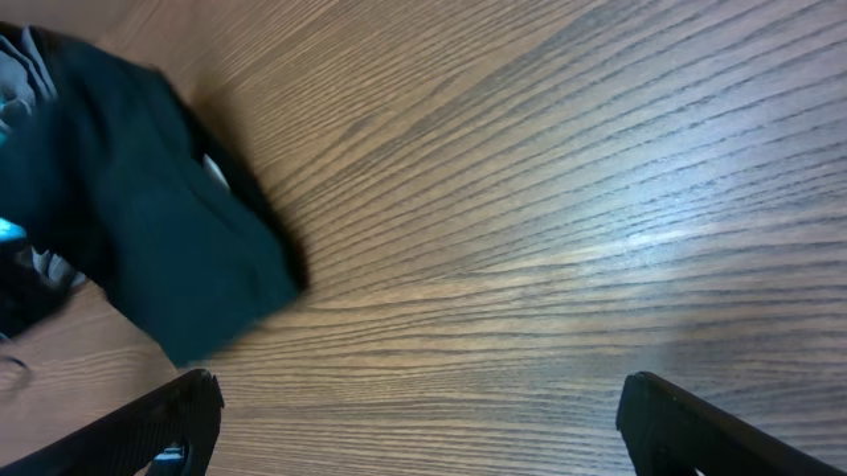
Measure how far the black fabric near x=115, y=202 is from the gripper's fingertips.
Approximately 34.9 centimeters
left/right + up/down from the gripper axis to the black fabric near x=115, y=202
Left 24.4 centimeters and down 4.5 centimeters
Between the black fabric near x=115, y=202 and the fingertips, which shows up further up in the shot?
The black fabric near x=115, y=202
